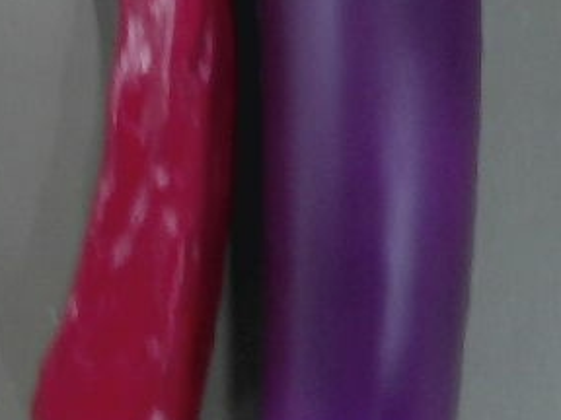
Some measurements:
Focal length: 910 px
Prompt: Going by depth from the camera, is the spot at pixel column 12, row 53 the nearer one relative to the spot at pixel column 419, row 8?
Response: no

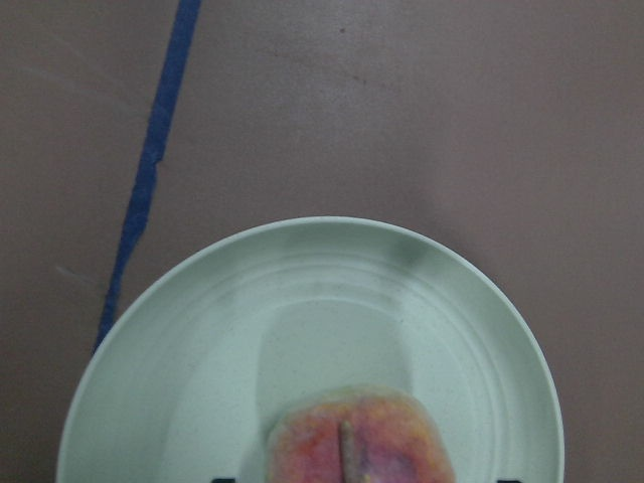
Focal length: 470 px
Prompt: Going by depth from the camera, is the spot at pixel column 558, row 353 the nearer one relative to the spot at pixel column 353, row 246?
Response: no

